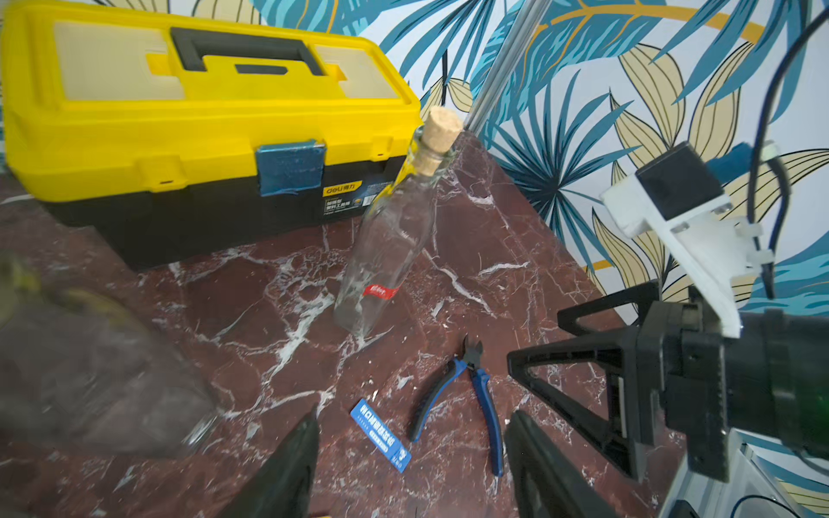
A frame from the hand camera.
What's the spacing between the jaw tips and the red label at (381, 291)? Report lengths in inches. 7.2 in
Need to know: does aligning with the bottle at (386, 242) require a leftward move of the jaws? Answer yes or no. Yes
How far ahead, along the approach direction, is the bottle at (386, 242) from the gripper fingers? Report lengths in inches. 6.0 in
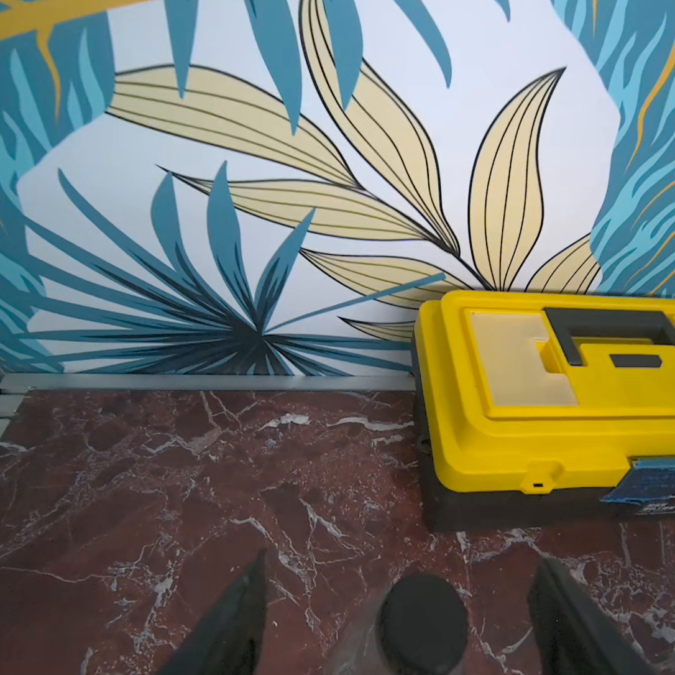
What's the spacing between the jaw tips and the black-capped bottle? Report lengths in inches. 2.2 in
